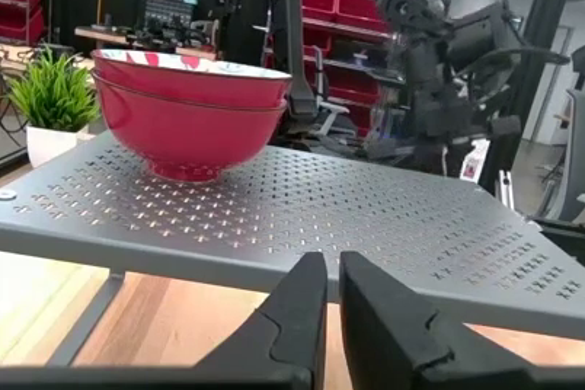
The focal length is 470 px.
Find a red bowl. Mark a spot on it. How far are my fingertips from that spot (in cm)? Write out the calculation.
Where the fingertips would meet: at (336, 277), depth ≈ 11.0 cm
Red bowl: at (192, 138), depth ≈ 24.9 cm
Forward = object depth - fingertip depth = 24.9 - 11.0 = 13.9 cm
Right of the fingertips ≈ -6.3 cm
Down from the fingertips ≈ -4.9 cm
Distance = √(forward² + right² + down²) = √(13.9² + (-6.3)² + (-4.9)²) = 16.0 cm
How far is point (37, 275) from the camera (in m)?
0.433
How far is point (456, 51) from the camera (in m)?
0.568
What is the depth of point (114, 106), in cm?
25.2
